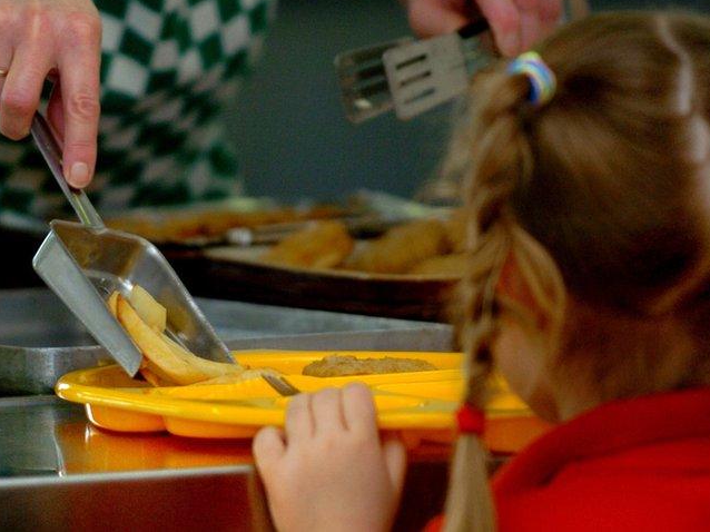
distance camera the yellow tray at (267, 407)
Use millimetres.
Close to 1124 millimetres.
